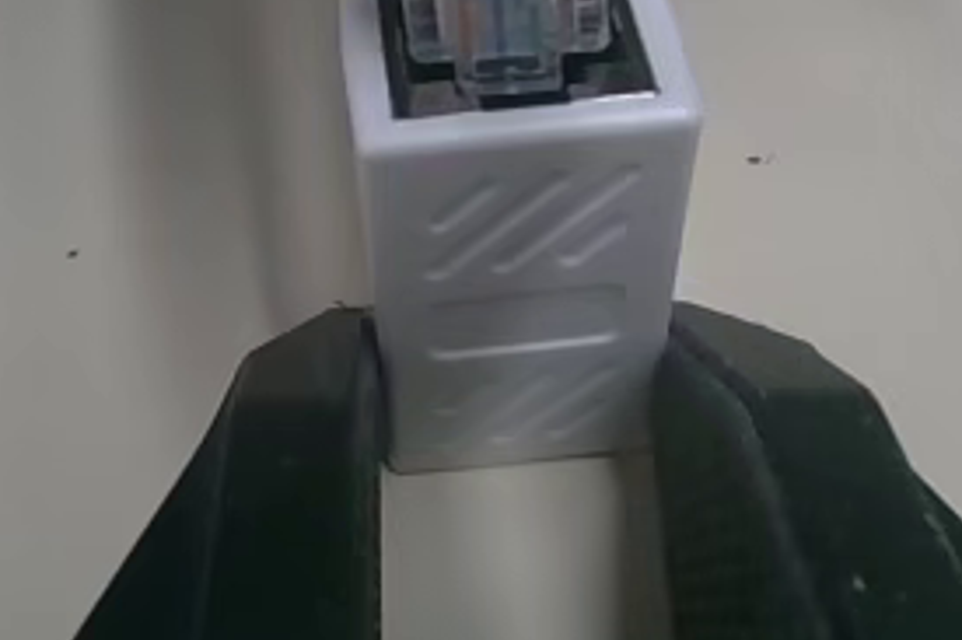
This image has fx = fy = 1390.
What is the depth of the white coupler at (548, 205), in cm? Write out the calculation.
Actual span ≈ 2.0 cm
Endpoints: (366, 224), (686, 191)
Span in the image = √((686 - 366)² + (224 - 191)²) = 322 px
Distance = focal length × actual span / span in the image = 1390 × 2.0 / 322 = 8.6 cm
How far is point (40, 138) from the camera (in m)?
0.126
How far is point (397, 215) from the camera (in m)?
0.085
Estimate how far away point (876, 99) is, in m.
0.127
